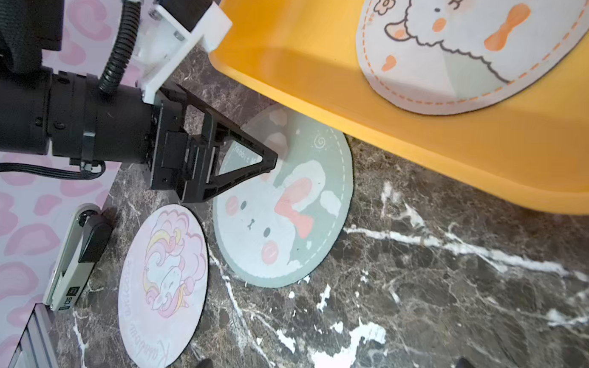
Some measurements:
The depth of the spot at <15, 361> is 22.6 inches.
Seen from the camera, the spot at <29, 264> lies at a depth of 21.9 inches.
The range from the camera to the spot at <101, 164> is 9.5 inches.
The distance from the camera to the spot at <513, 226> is 6.5 inches.
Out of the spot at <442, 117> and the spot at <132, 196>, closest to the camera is the spot at <442, 117>.
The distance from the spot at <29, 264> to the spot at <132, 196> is 10.0 inches.
